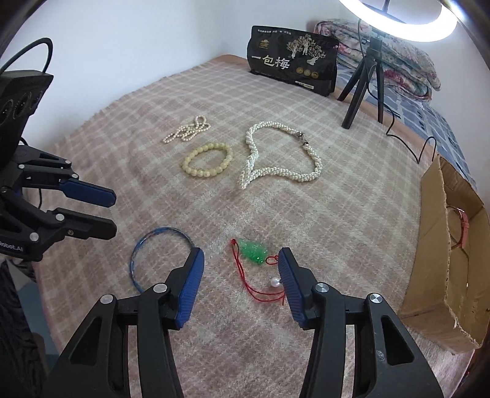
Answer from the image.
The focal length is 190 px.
Planning a pinch grasp on the green pendant at pixel (x=253, y=251): how wide is it?
Answer:
About 1.7 cm
how long is the green pendant at pixel (x=253, y=251)
Answer:
About 2.7 cm
Of the green pendant at pixel (x=253, y=251) and the black printed bag at pixel (x=291, y=61), which has the smaller depth?
Answer:
The green pendant
